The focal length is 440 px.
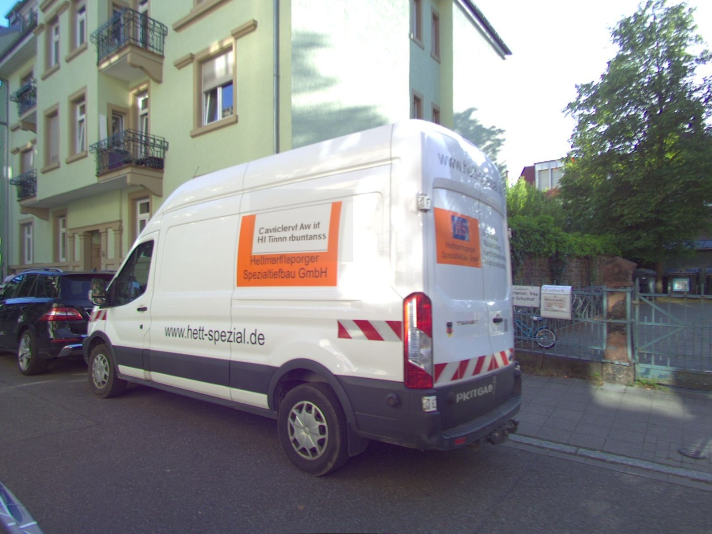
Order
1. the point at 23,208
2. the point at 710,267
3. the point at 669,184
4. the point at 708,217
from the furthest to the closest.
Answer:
the point at 710,267, the point at 708,217, the point at 669,184, the point at 23,208

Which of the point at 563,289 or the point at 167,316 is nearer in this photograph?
the point at 167,316

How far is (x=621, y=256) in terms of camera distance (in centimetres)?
589

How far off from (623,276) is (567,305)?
771mm

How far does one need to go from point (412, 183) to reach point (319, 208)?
33.1 inches

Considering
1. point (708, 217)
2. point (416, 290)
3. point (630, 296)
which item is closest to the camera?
point (416, 290)

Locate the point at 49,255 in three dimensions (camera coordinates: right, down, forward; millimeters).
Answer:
(-12655, -465, 17985)

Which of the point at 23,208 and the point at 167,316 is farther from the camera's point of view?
the point at 23,208

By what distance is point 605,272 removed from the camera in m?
5.99

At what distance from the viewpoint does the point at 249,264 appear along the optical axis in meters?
3.97

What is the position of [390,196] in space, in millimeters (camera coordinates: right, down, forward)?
(242, -496, 3195)

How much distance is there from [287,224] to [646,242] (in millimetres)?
21128

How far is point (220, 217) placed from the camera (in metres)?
4.36

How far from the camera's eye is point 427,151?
10.3ft

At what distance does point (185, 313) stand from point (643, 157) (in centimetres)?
2291

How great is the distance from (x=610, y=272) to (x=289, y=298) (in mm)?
4601

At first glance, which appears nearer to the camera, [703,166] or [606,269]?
[606,269]

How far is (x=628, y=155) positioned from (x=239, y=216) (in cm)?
2322

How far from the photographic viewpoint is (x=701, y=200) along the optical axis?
2130 cm

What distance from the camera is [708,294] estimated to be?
553cm

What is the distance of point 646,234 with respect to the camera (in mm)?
19987

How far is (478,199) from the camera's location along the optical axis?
372 cm

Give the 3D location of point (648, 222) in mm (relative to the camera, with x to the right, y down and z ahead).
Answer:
(13598, -2009, 21057)
